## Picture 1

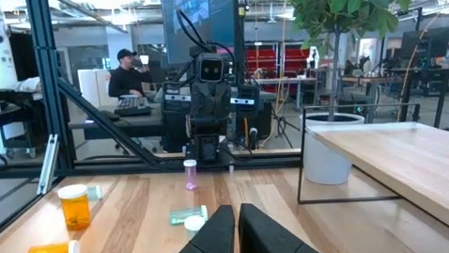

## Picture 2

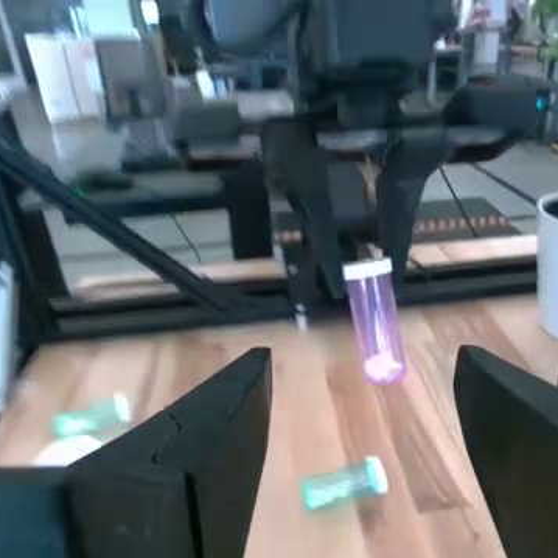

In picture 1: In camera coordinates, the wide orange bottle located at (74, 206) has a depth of 49 centimeters.
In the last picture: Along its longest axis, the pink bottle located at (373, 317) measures 7 centimeters.
